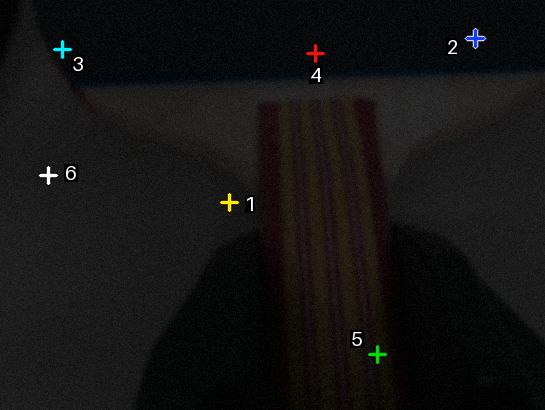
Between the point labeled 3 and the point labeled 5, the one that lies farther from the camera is the point labeled 3.
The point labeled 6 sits 5.1 inches from the camera.
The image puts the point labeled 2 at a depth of 4.5 inches.
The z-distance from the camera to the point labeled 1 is 4.7 inches.
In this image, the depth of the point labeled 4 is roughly 4.5 inches.
